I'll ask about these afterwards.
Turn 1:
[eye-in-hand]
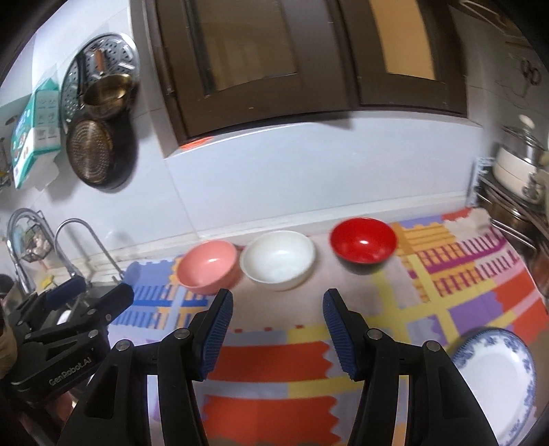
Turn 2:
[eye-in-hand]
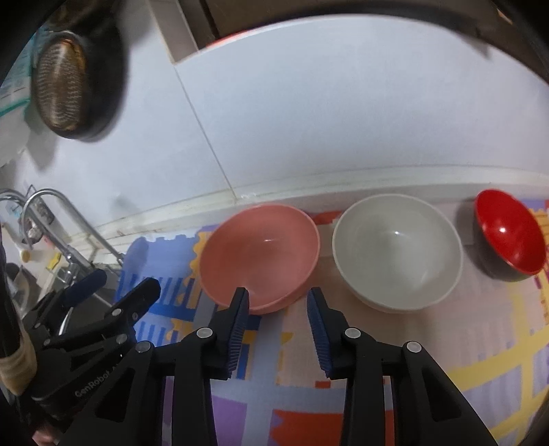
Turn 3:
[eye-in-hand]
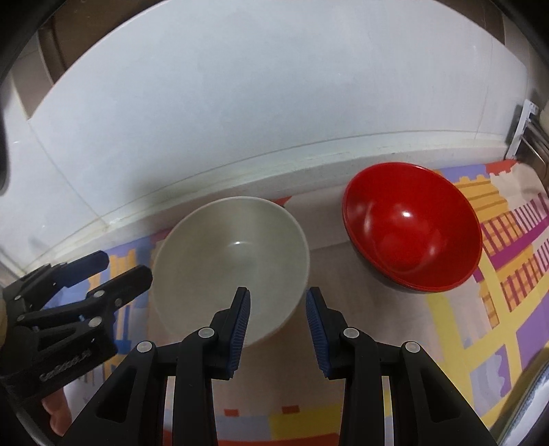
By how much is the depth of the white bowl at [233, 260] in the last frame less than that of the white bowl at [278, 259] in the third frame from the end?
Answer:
216 mm
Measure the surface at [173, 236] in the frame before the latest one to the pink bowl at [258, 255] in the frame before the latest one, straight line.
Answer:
175 mm
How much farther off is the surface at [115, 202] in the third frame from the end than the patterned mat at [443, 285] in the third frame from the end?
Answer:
125 mm
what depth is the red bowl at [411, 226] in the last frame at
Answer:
174 mm
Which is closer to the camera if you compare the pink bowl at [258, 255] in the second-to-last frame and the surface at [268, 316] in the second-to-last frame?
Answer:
the surface at [268, 316] in the second-to-last frame
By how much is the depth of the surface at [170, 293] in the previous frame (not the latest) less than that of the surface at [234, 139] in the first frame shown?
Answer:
82 mm
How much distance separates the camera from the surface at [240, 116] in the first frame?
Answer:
345 mm
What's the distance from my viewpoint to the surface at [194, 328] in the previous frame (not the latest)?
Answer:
224 mm
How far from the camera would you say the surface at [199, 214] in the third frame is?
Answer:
186 mm
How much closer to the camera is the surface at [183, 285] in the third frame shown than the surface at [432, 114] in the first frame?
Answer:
160 mm
